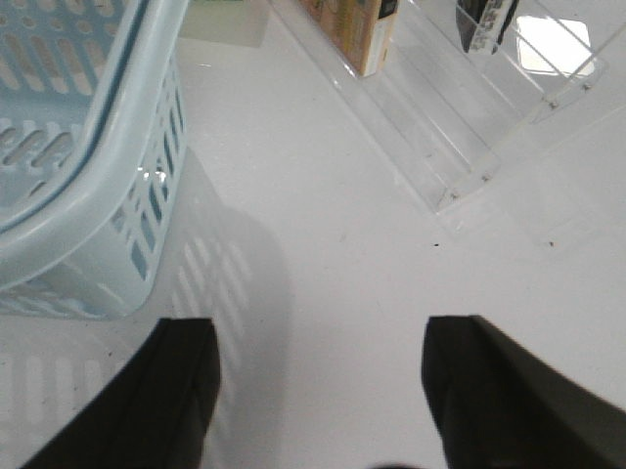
Q1. If you measured straight from the surface at <250, 167> to the surface at <231, 160> with a ruler, what would you get?
A1. 1.7 centimeters

Q2. Is the surface at <59, 304> or is the surface at <231, 160> the farther one from the camera?
A2. the surface at <231, 160>

Q3. What's the camera's distance to the surface at <575, 409>?
A3. 7.4 centimeters

